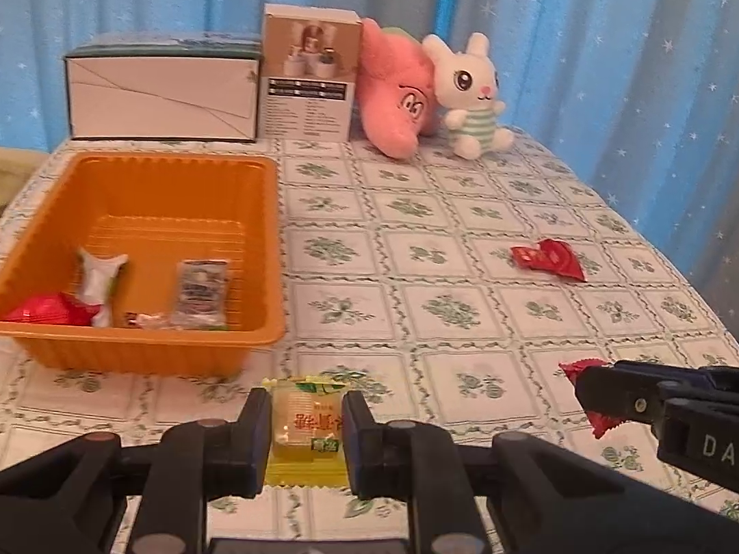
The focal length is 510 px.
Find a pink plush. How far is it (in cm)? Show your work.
Pixel: (396, 93)
Opposite edges: (356, 86), (434, 92)
Size in pixels = sqrt((434 - 356)^2 + (92 - 86)^2) = 78 px
Real size ≈ 11.5 cm
Depth = focal length * real size / size in pixels = 510 * 11.5 / 78 = 75.2 cm
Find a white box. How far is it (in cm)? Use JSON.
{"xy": [130, 83], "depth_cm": 63.1}
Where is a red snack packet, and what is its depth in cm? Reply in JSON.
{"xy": [57, 309], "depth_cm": 30.6}
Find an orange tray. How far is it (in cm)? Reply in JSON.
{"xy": [160, 210], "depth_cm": 51.9}
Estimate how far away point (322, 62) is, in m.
0.66
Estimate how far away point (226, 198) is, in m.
0.52
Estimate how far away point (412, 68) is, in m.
0.69
